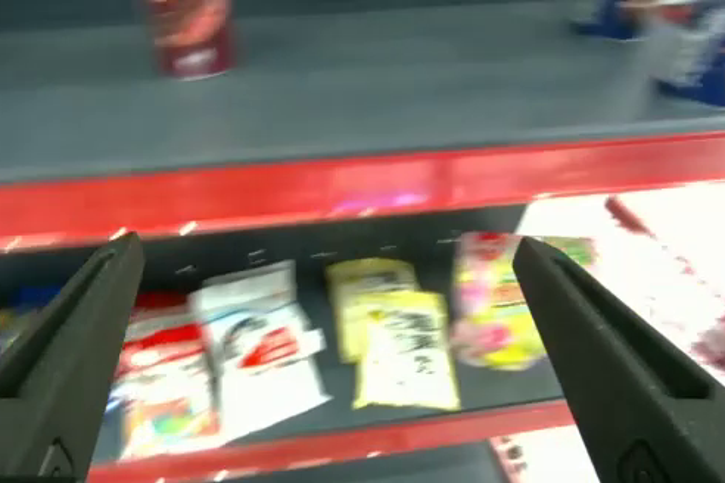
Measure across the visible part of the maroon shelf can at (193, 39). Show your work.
Actual span ≈ 6.8 cm
Edge pixels: (153, 39), (232, 39)
Span in the image = 232 - 153 = 79 px
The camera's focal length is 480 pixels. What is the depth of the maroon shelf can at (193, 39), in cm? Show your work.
Distance from the camera = focal length × actual span / span in the image = 480 × 6.8 / 79 = 41.3 cm
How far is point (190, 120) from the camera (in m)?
0.36
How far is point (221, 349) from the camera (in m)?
0.66
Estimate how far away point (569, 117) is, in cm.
35.3
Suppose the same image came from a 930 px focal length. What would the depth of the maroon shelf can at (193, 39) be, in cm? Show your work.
Distance from the camera = focal length × actual span / span in the image = 930 × 6.8 / 79 = 80.1 cm
